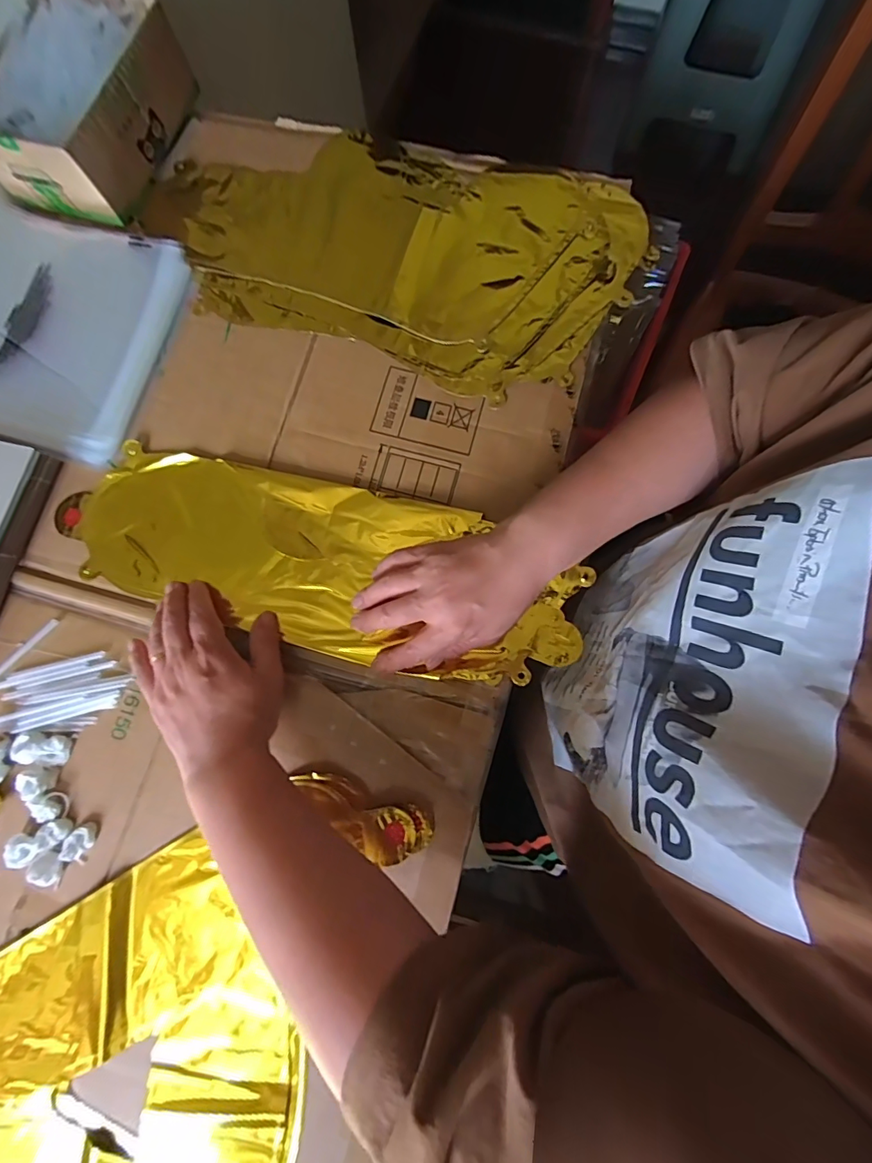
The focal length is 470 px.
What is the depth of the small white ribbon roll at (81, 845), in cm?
34.8
